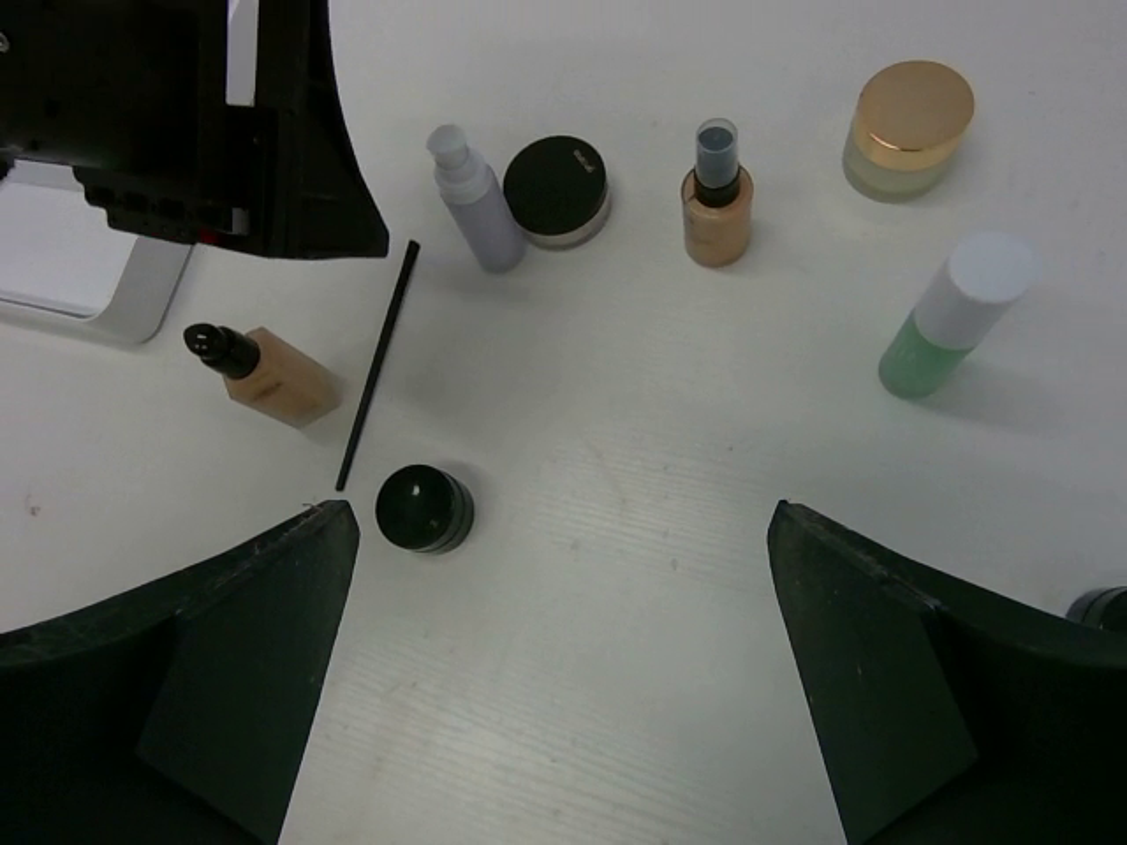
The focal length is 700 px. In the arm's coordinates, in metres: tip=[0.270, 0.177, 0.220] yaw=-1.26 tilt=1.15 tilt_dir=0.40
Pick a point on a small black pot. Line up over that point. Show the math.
Small black pot: at (423, 507)
Spot straight below the gripper: (650, 577)
Error right in the image ~ -0.113 m
Error up in the image ~ 0.035 m
Image right, in the arm's axes = (cos(yaw), sin(yaw)) = (cos(-1.26), sin(-1.26)) = (0.306, -0.952)
Image up, in the arm's axes = (-sin(yaw), cos(yaw)) = (0.952, 0.306)
Move = error right * image right + error up * image up = -0.113 * (0.306, -0.952) + 0.035 * (0.952, 0.306) = (-0.001, 0.118) m
New position = tip + move = (0.270, 0.177) + (-0.001, 0.118) = (0.269, 0.295) m
Length of the move = sqrt((-0.001)**2 + 0.118**2) = 0.118 m
Lined up before the move (within 0.02 m)? 0.118 >= 0.02, so no
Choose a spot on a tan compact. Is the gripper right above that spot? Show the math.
Tan compact: at (907, 129)
Spot straight below the gripper: (650, 577)
Error right in the image ~ 0.142 m
Error up in the image ~ 0.215 m
Image right, in the arm's axes = (cos(yaw), sin(yaw)) = (cos(-1.26), sin(-1.26)) = (0.306, -0.952)
Image up, in the arm's axes = (-sin(yaw), cos(yaw)) = (0.952, 0.306)
Move = error right * image right + error up * image up = 0.142 * (0.306, -0.952) + 0.215 * (0.952, 0.306) = (0.248, -0.069) m
New position = tip + move = (0.270, 0.177) + (0.248, -0.069) = (0.518, 0.108) m
Length of the move = sqrt(0.248**2 + (-0.069)**2) = 0.257 m
Lined up (within 0.02 m)? 0.257 >= 0.02, so no
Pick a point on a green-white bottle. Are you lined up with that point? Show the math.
Green-white bottle: at (951, 317)
Spot straight below the gripper: (650, 577)
Error right in the image ~ 0.129 m
Error up in the image ~ 0.091 m
Image right, in the arm's axes = (cos(yaw), sin(yaw)) = (cos(-1.26), sin(-1.26)) = (0.306, -0.952)
Image up, in the arm's axes = (-sin(yaw), cos(yaw)) = (0.952, 0.306)
Move = error right * image right + error up * image up = 0.129 * (0.306, -0.952) + 0.091 * (0.952, 0.306) = (0.126, -0.095) m
New position = tip + move = (0.270, 0.177) + (0.126, -0.095) = (0.396, 0.082) m
Length of the move = sqrt(0.126**2 + (-0.095)**2) = 0.158 m
Lined up (within 0.02 m)? 0.158 >= 0.02, so no
